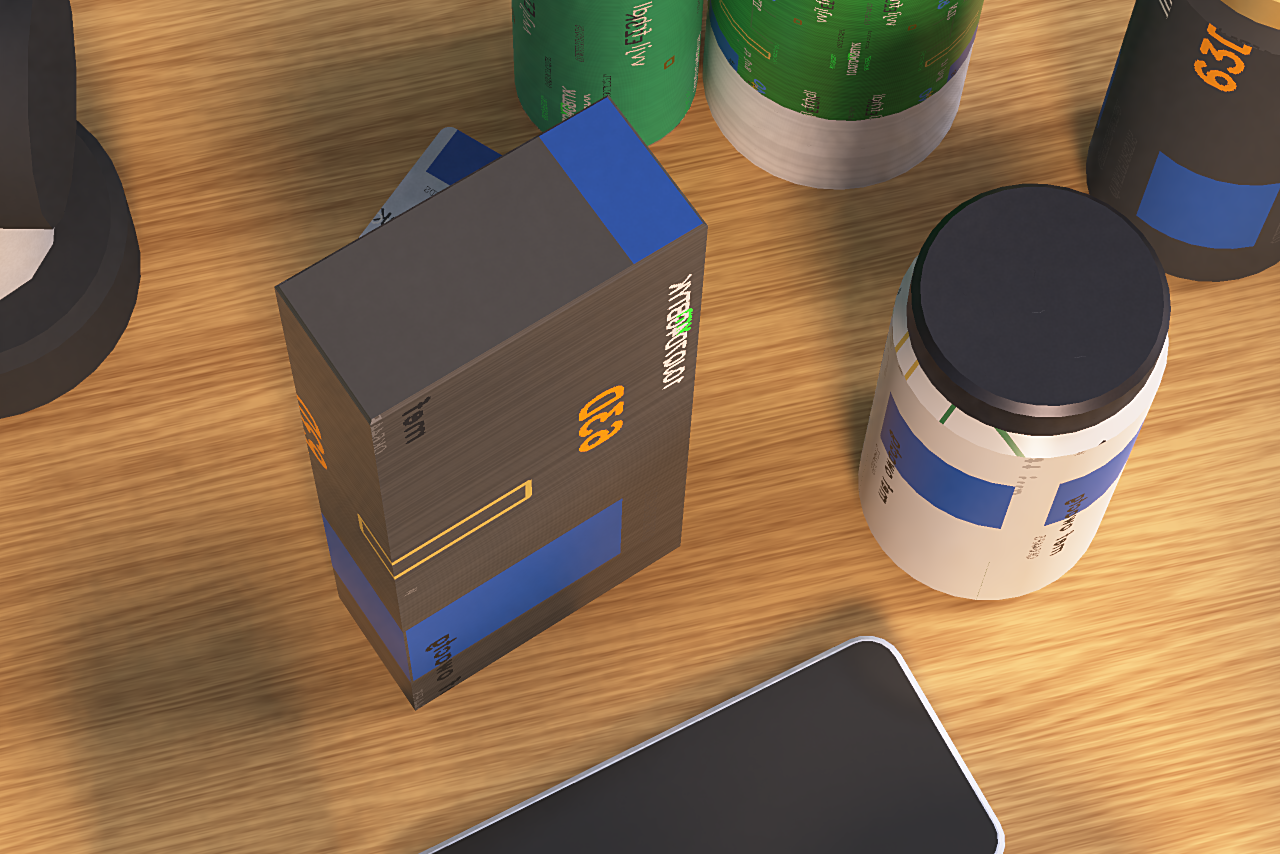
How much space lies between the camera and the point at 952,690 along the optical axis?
0.80m

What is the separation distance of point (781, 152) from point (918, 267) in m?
0.14

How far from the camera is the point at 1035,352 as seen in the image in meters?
0.71

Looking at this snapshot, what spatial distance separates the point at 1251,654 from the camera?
80.8cm

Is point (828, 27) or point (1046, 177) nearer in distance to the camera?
point (828, 27)

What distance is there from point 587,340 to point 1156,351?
143mm

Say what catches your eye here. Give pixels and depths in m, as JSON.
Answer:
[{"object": "box", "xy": [502, 396], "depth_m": 0.654}]

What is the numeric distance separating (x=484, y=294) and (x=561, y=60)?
0.20m

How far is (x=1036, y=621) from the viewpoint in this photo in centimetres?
81.1

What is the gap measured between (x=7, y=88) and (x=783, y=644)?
0.25 m

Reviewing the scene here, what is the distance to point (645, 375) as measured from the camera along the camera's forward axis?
2.280 feet

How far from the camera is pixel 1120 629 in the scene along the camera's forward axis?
2.658 feet

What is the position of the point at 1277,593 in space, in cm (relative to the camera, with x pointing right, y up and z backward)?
(17.3, -4.5, -81.5)

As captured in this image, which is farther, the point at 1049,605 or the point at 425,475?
the point at 1049,605

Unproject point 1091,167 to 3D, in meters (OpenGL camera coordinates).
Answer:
(0.128, 0.073, -0.850)

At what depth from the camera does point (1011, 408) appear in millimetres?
702

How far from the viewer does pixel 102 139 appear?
86.4cm

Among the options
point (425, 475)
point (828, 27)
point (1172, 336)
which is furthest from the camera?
point (1172, 336)
